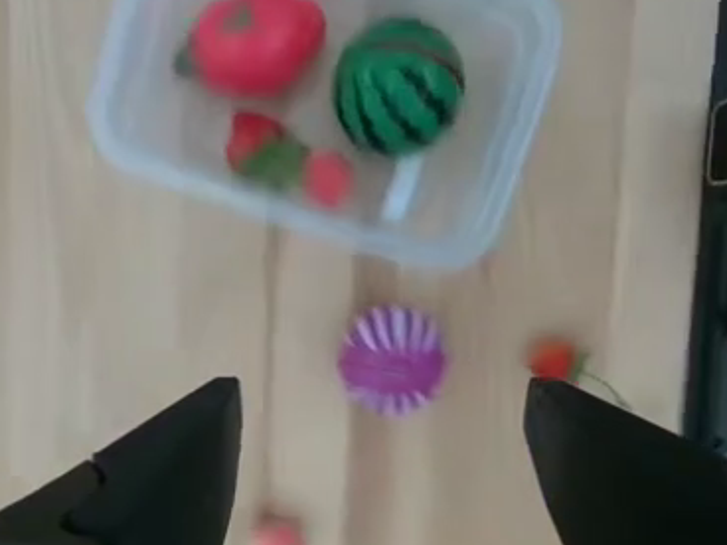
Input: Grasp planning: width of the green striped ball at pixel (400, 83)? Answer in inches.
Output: 2.4 in
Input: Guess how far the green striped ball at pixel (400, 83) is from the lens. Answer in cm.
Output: 28.6 cm
